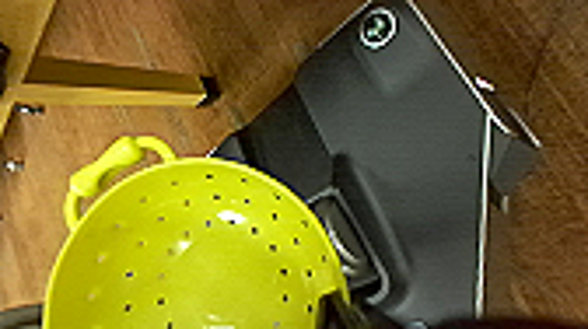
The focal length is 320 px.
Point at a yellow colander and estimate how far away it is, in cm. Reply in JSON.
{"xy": [197, 250], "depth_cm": 15.0}
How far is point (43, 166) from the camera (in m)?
2.149
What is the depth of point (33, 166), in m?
2.268
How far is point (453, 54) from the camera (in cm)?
42.3
